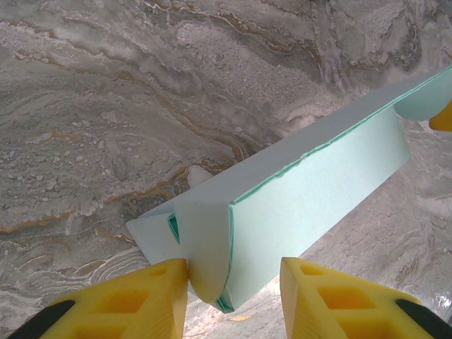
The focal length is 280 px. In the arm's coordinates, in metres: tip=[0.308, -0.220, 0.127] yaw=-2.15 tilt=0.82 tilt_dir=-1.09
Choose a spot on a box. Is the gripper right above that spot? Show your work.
Box: at (317, 183)
Spot straight below the gripper: (231, 273)
Gap right in the picture ≈ 0.041 m
Gap up in the picture ≈ 0.034 m
Picture right, in the arm's axes = (cos(yaw), sin(yaw)) = (cos(-2.15), sin(-2.15)) = (-0.547, -0.837)
Picture up, in the arm's axes = (-sin(yaw), cos(yaw)) = (0.837, -0.547)
Move = gap right * picture right + gap up * picture up = 0.041 * (-0.547, -0.837) + 0.034 * (0.837, -0.547) = (0.006, -0.053) m
New position = tip + move = (0.308, -0.220) + (0.006, -0.053) = (0.314, -0.273) m
Distance to move = sqrt(0.006^2 + (-0.053)^2) = 0.053 m
Lined up (within 0.02 m)? 0.053 >= 0.02, so no
